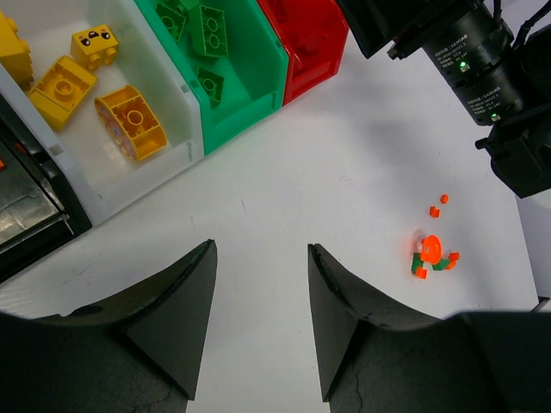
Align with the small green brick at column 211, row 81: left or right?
The small green brick at column 211, row 81? left.
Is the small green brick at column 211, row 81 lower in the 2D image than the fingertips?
No.
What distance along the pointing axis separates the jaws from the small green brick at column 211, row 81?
9.9 inches ahead.
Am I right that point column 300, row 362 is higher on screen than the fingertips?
No.
